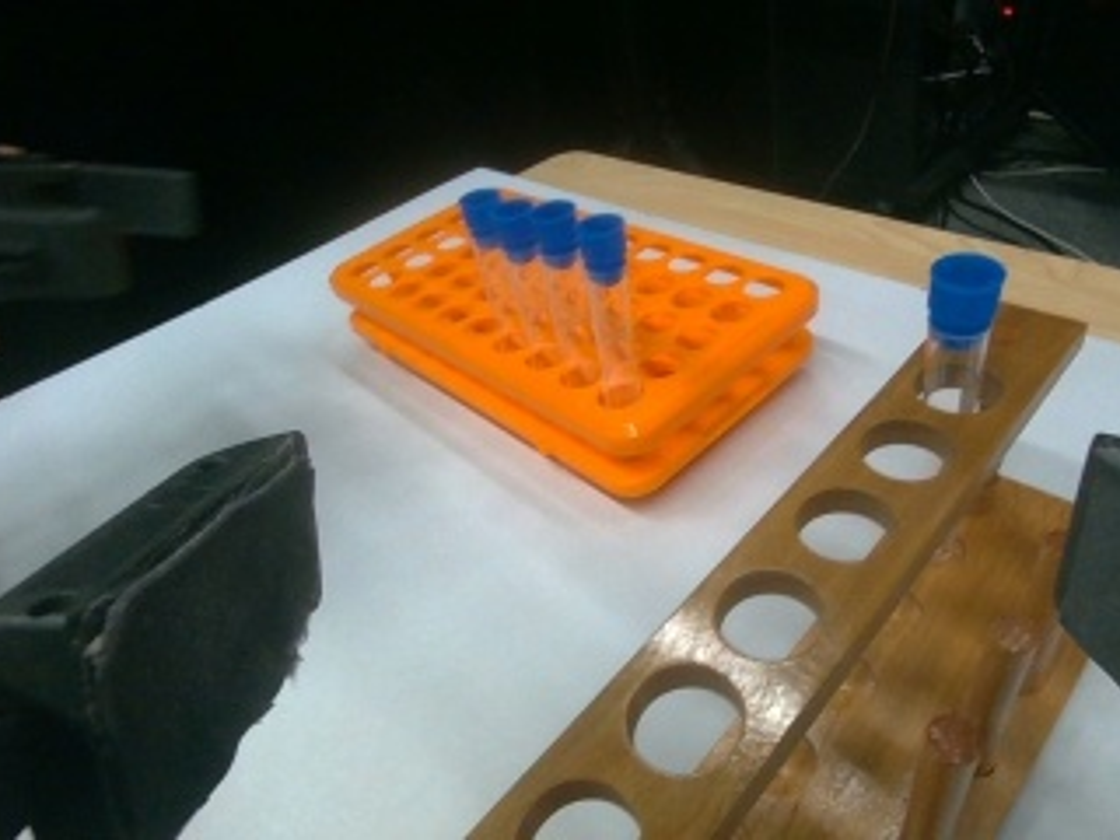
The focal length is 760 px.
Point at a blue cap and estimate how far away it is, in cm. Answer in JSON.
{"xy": [967, 274], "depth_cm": 17.6}
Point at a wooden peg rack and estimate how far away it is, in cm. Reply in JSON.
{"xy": [806, 771], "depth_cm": 20.3}
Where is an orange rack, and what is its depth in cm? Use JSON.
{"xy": [726, 306], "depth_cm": 32.7}
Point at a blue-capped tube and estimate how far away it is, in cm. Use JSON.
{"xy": [600, 232], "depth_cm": 24.1}
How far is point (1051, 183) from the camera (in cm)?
174.4
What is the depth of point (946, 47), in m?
1.65
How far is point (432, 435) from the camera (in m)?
0.37
